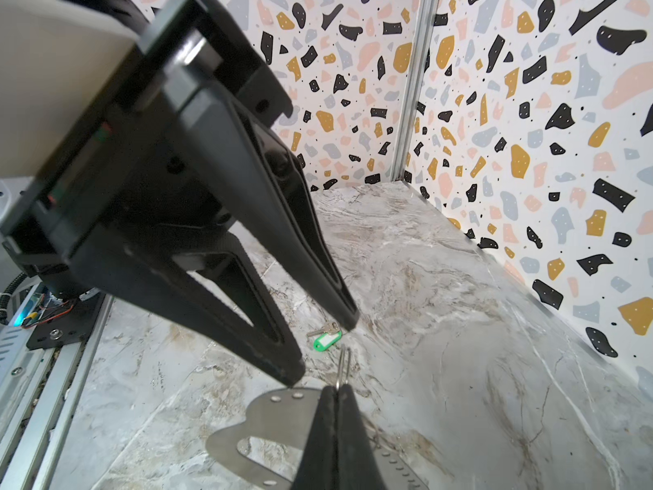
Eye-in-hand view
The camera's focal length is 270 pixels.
The marble table seen at column 460, row 339 from the green-tagged key seen at column 327, row 340, distance? In meters, please. Number only.

0.211

The spot at pixel column 108, row 417 from the spot at pixel column 221, row 46, distance? In meters, please. Number only.

0.419

The spot at pixel column 474, row 194 from the spot at pixel column 299, row 44, distance? In meters, please. Number only.

0.537

The spot at pixel column 262, row 210 from the spot at pixel column 497, row 18, distance? In meters, please. Number only.

0.689

Which of the spot at pixel column 474, row 194 or the spot at pixel column 171, row 93 is the shorter distance from the camera?

spot at pixel column 171, row 93

Work out how far the marble table seen at column 460, row 339 is from the camera's viewpoint. In meters, please. Number only.

0.430

